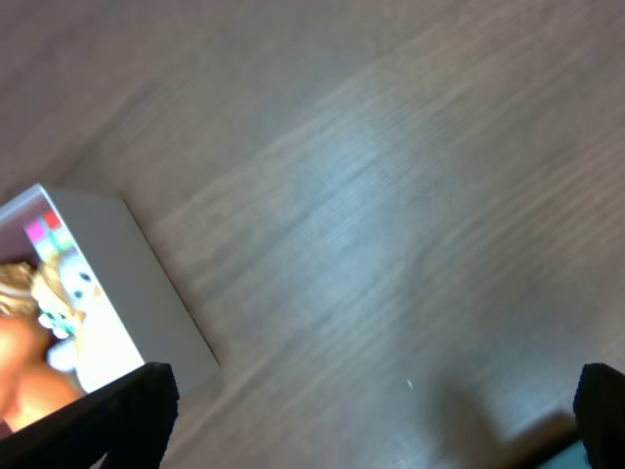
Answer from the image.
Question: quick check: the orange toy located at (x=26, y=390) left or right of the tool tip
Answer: Hmm, left.

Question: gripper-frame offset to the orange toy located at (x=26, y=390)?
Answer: The gripper should go 28.6 cm left, 19.3 cm down and 18.9 cm forward.

